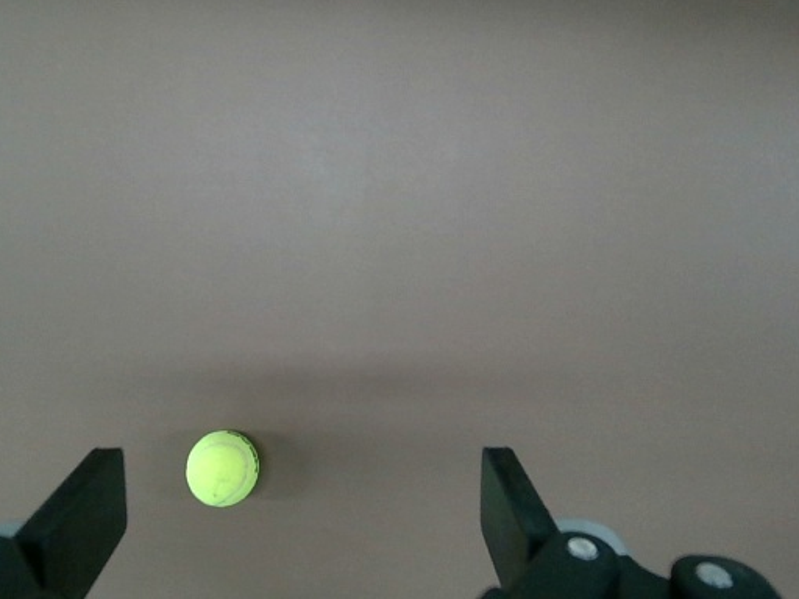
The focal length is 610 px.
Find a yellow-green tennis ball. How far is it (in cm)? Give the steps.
Position in the image: (222, 465)
Edges: (222, 431), (222, 506)
Apparent span = 506 - 431 = 75 px
Physical span ~ 6.5 cm
Depth = focal length * physical span / apparent span = 610 * 6.5 / 75 = 52.9 cm
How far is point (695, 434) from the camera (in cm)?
59.4
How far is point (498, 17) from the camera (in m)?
0.602
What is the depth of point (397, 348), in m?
0.596
